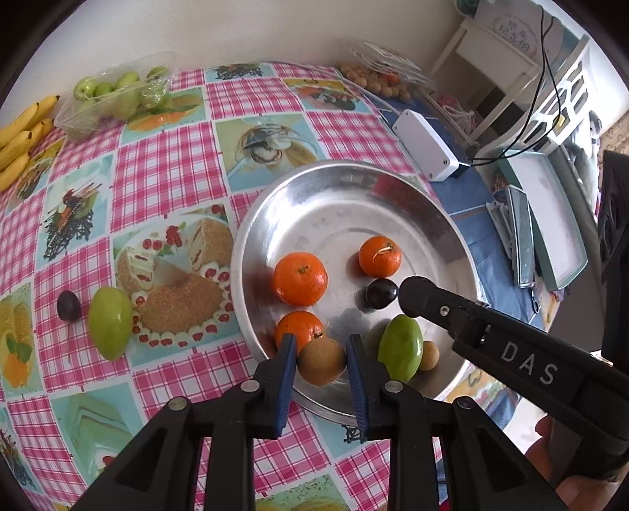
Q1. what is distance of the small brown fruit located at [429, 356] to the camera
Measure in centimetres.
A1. 18.1

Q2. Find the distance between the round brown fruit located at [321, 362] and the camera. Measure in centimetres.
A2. 10.7

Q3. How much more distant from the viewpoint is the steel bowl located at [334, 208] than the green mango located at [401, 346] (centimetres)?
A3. 5.6

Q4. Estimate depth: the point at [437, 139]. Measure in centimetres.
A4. 26.2

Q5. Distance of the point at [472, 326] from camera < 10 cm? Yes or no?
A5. yes

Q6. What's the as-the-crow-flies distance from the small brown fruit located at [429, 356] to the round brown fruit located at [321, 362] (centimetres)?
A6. 12.1

